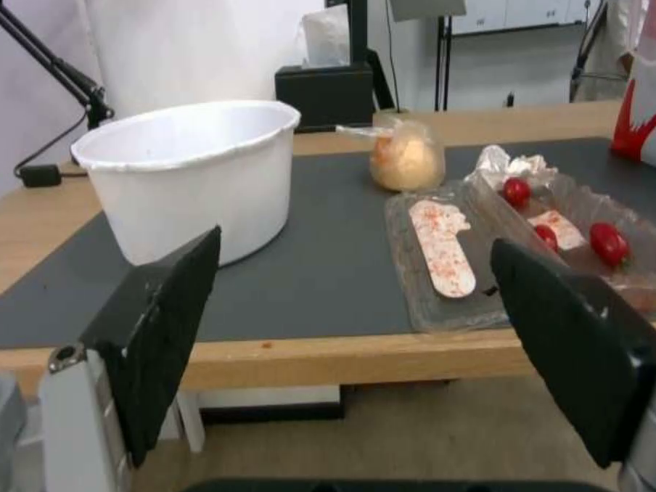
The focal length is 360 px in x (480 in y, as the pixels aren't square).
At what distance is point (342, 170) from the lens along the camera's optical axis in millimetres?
541

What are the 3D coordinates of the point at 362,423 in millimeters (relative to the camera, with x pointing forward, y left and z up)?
(1177, -116, -447)

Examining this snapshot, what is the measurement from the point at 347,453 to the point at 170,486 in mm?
549

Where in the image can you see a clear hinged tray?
[524, 242]

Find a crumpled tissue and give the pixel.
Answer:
(513, 163)

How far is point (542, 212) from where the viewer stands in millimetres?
365

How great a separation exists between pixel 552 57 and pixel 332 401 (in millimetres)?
2899

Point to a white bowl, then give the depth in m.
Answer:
(190, 171), 0.283 m

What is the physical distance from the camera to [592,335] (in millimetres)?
79

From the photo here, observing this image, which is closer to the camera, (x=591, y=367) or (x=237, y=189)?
(x=591, y=367)

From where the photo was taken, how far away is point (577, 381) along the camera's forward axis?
0.084m

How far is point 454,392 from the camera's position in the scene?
1.253 meters

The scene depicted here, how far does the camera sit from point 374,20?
269.4 cm

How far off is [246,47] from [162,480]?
991 millimetres

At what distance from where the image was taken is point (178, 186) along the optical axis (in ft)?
0.936

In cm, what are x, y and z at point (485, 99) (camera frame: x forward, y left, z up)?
(296.4, -132.6, 92.6)

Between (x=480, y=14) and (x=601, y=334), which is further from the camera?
(x=480, y=14)

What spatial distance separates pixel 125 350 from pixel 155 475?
4.124 ft

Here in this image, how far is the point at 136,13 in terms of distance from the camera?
80.5cm

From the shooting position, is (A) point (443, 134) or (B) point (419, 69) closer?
(A) point (443, 134)
